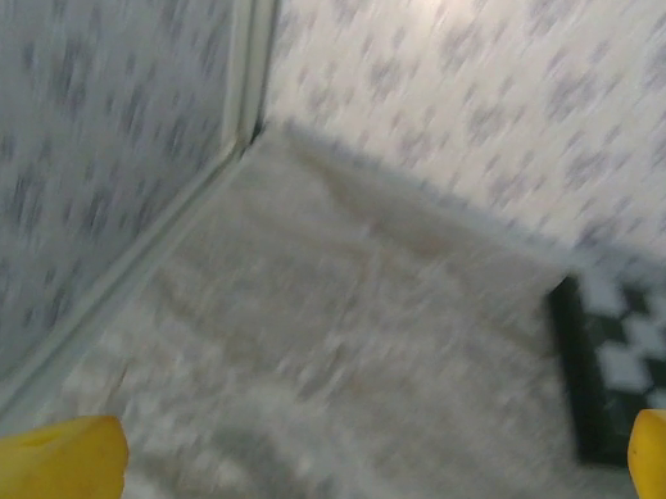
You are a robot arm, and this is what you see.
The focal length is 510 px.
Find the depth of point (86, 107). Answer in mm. about 353 mm
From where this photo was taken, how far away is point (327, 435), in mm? about 382 mm
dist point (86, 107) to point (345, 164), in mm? about 293 mm
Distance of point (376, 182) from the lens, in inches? about 22.5 in
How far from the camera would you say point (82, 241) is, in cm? about 41.9 cm
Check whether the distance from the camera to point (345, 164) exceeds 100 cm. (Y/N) N
